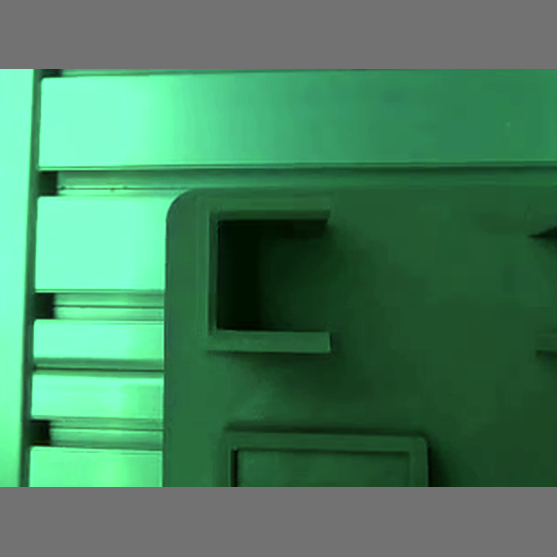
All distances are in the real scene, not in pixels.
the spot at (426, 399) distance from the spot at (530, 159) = 8.1 cm
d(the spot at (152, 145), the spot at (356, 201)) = 6.6 cm
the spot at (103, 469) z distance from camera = 22.1 cm
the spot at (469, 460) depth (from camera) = 22.1 cm
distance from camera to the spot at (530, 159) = 22.9 cm
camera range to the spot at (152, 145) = 22.2 cm
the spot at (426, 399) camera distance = 22.1 cm
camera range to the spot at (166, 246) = 21.5 cm
